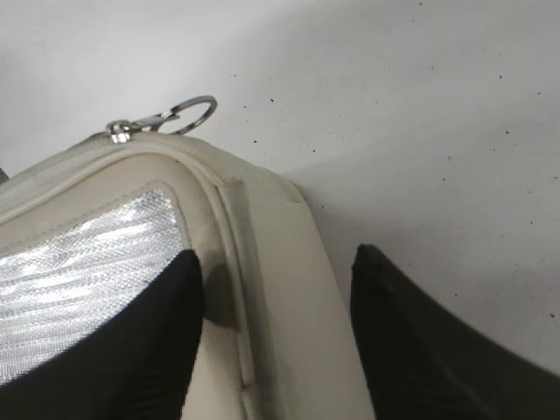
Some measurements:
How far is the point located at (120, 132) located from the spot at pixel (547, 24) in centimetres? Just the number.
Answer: 21.1
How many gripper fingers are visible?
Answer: Two gripper fingers are visible.
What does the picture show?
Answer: A cream-coloured bag or case with a shiny silver panel and a metal ring lies on a pale speckled surface, with two dark gripper fingers in front.
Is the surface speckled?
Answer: Yes, the pale surface has small dark specks on it.
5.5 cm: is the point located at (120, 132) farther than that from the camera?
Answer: Yes
